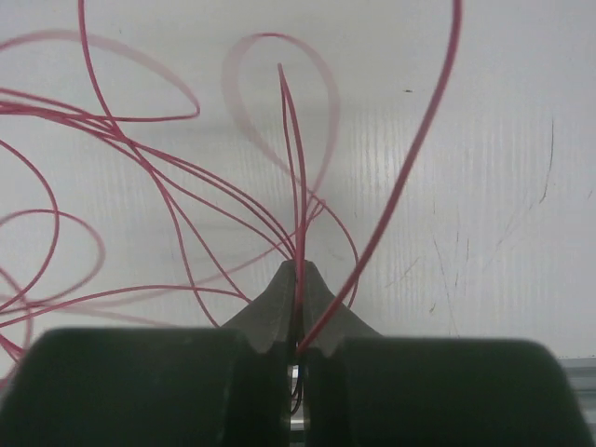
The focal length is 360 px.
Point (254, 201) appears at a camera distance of 23.3 cm.
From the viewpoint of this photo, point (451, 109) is 21.5 cm away.
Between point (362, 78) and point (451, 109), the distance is 5.6 cm.
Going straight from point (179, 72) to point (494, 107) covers 19.1 cm.
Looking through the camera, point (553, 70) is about 20.7 cm away.
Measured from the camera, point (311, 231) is 23.5 cm away.
